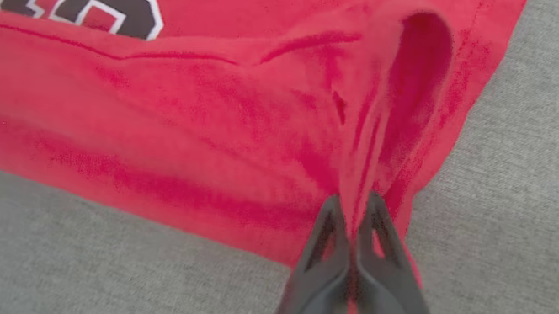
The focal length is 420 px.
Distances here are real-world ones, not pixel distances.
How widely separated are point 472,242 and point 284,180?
0.079 metres

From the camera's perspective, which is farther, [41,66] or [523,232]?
[41,66]

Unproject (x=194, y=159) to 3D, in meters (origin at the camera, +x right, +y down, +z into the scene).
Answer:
(-0.032, 0.001, 0.168)

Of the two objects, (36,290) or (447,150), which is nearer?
(447,150)

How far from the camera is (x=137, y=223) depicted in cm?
18.4

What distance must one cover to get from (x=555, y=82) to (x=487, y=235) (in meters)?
0.075

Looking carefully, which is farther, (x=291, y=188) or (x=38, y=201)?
(x=38, y=201)

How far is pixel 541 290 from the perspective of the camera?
0.493 ft

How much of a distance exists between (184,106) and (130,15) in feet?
0.174

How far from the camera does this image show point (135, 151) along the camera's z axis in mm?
174

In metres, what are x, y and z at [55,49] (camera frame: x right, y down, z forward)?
(-0.092, -0.045, 0.185)

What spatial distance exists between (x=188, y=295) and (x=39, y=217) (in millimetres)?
75

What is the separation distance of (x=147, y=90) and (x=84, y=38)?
37mm

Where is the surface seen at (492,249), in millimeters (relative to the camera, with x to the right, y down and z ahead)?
(84, 37, 156)

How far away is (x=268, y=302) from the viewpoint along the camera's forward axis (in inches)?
6.66

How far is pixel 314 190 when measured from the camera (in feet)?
0.497

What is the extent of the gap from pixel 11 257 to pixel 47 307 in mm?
28

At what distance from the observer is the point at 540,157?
159mm

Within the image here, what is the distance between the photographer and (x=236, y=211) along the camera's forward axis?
0.167 metres

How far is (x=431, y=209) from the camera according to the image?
0.162 meters

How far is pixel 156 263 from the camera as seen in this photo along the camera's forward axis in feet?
0.595
